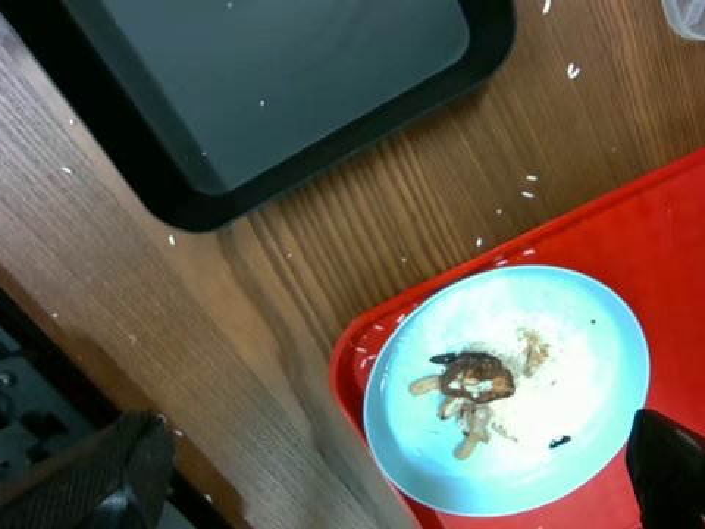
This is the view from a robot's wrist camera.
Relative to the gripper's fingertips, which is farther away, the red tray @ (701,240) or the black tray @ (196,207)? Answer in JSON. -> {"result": "red tray"}
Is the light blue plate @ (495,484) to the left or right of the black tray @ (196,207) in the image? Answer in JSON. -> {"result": "right"}
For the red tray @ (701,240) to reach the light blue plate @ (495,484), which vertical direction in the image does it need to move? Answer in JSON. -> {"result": "down"}
